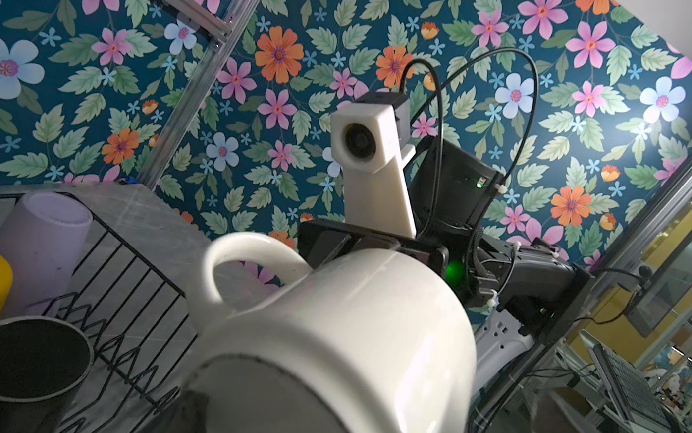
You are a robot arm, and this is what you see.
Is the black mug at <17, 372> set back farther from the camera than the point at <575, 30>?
No.
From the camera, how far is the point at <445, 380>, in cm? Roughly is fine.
10 cm.
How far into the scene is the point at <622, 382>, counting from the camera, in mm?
660 mm.
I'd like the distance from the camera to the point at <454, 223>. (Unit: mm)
270 mm.
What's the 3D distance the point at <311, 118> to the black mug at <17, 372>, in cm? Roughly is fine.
66 cm.
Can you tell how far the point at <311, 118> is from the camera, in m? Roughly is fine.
0.81 m.
